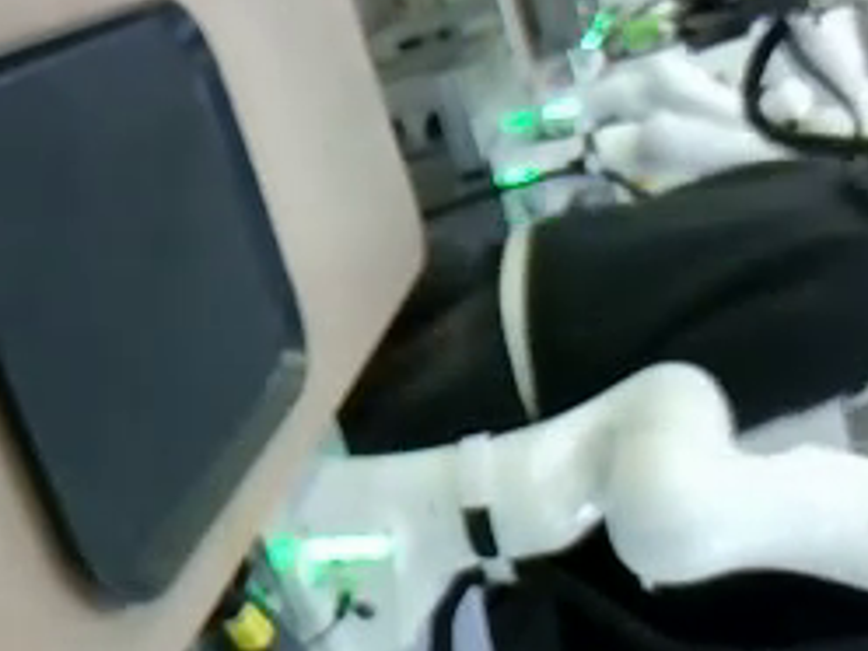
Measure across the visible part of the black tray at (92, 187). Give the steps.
Actual size ≈ 26.5 cm
Opposite edges: (41, 42), (205, 533)
Size in the image = √((205 − 41)² + (533 − 42)²) = 518 px
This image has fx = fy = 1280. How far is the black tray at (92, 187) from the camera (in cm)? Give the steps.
Distance = focal length × actual size / size in the image = 1280 × 26.5 / 518 = 65.5 cm
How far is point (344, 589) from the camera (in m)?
1.123
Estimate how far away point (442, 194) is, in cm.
251.8
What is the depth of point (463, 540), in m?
1.108
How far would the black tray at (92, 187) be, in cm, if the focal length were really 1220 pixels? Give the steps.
Distance = focal length × actual size / size in the image = 1220 × 26.5 / 518 = 62.4 cm
